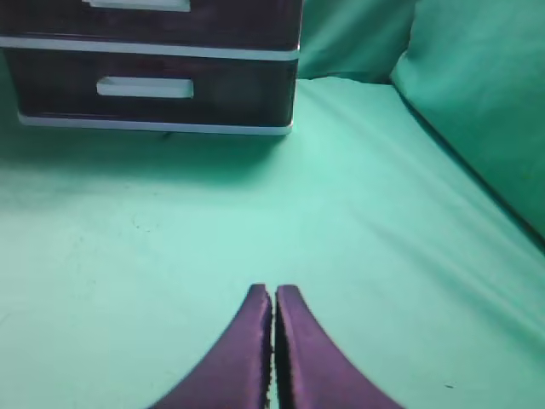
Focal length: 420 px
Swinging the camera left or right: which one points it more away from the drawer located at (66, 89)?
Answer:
right
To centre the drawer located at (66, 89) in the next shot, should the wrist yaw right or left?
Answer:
left
